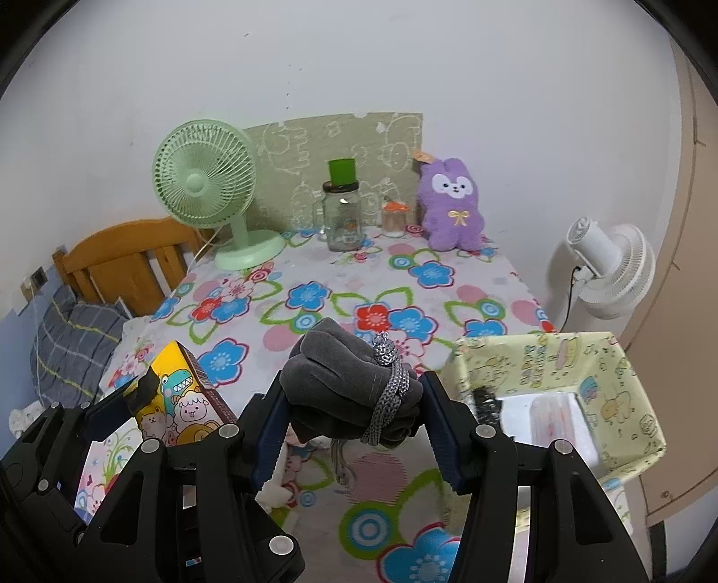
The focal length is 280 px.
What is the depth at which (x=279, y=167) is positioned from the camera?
1.912 ft

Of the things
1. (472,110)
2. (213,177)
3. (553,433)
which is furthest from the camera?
(472,110)

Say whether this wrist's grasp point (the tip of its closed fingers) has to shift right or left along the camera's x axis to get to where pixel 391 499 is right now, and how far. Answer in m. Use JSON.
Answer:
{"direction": "right", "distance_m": 0.030}

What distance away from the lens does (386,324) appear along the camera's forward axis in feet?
1.263

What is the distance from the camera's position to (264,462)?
7.1 centimetres

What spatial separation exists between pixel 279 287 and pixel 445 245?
334 mm

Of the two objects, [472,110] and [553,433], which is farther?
[472,110]

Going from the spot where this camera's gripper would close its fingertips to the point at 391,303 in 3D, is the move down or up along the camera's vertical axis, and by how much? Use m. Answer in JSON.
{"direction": "up", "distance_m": 0.043}

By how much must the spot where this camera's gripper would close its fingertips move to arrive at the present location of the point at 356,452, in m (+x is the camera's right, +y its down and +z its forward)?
(-0.001, 0.105, 0.114)

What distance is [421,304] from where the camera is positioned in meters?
0.414

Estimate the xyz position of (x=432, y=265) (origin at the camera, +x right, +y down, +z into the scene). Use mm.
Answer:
(142, -79, 501)

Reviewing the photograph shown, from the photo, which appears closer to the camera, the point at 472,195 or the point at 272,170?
the point at 472,195

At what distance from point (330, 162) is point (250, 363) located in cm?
38.3

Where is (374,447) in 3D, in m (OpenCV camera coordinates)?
(0.017, 0.138, 0.247)

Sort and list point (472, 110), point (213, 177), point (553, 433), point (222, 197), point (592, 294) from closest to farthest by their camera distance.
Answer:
point (553, 433)
point (213, 177)
point (222, 197)
point (472, 110)
point (592, 294)

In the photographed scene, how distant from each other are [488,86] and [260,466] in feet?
2.421

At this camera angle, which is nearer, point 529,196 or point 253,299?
point 253,299

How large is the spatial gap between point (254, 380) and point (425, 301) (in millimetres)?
273

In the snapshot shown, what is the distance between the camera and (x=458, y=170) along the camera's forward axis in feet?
1.742

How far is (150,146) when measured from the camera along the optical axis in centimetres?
50.2

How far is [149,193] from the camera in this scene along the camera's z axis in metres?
0.588

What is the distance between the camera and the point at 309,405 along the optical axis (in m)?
0.101

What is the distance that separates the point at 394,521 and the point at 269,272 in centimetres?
46.7

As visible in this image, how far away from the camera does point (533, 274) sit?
73.7cm

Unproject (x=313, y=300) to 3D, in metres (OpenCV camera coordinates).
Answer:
(-0.070, -0.011, 0.441)

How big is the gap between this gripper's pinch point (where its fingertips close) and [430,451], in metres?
0.166

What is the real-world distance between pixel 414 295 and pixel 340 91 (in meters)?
0.474
